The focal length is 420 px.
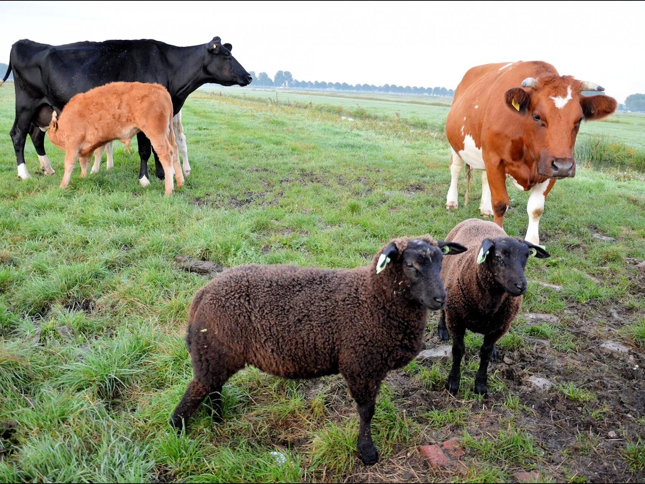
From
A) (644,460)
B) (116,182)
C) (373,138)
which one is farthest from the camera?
(373,138)

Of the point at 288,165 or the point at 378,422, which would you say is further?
the point at 288,165

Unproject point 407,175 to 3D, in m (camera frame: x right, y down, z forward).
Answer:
(2.27, -1.79, 11.38)

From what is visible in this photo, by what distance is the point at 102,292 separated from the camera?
4.67 meters

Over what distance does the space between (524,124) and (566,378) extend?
349 cm

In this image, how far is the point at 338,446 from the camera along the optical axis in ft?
9.85

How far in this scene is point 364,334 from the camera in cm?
312

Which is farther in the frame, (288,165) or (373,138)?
(373,138)

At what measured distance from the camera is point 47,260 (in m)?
4.96

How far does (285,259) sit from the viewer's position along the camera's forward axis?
5.66 m

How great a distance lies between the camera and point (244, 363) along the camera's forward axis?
3.14 m

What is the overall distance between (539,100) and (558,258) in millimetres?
2367

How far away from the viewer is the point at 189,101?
3218 centimetres

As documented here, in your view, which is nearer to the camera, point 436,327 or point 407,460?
point 407,460

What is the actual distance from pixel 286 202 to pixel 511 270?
5.25 meters

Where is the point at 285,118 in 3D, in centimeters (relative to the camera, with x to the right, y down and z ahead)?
(-214, -706, 2399)

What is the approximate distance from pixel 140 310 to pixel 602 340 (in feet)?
15.9

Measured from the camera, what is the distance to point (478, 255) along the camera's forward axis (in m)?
3.70

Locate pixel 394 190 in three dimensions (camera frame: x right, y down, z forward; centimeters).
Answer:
(167, -119, 981)

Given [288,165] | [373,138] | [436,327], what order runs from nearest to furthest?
1. [436,327]
2. [288,165]
3. [373,138]

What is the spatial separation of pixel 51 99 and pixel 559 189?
11.5 m

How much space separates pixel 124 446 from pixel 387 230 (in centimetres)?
509

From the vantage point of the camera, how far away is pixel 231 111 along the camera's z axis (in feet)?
84.0
